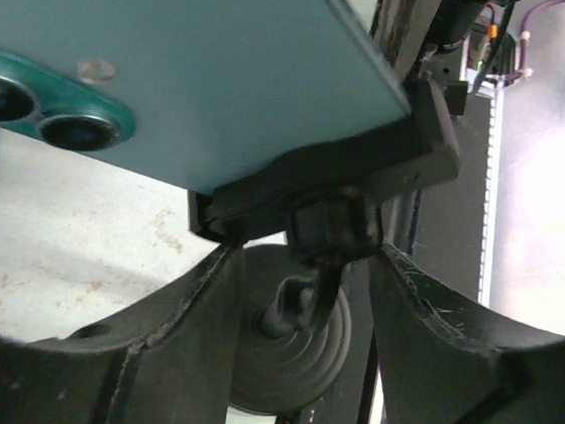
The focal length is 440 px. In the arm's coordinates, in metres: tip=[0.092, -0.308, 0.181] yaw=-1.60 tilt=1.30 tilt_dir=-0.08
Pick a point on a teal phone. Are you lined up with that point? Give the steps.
Teal phone: pixel (179, 61)
Where the gripper would land if it went straight down: (301, 244)
Gap right in the image ~ -0.036 m
Gap up in the image ~ 0.011 m
Image right, in the arm's axes = (cos(yaw), sin(yaw)) = (cos(-1.60), sin(-1.60)) = (-0.029, -1.000)
Image up, in the arm's axes = (-sin(yaw), cos(yaw)) = (1.000, -0.029)
Move = gap right * image right + gap up * image up = -0.036 * (-0.029, -1.000) + 0.011 * (1.000, -0.029) = (0.012, 0.036) m
Target = tip + move = (0.092, -0.308) + (0.012, 0.036) = (0.104, -0.272) m
Distance to move = sqrt(0.012**2 + 0.036**2) = 0.038 m
Lined up (within 0.02 m)? 0.038 >= 0.02, so no
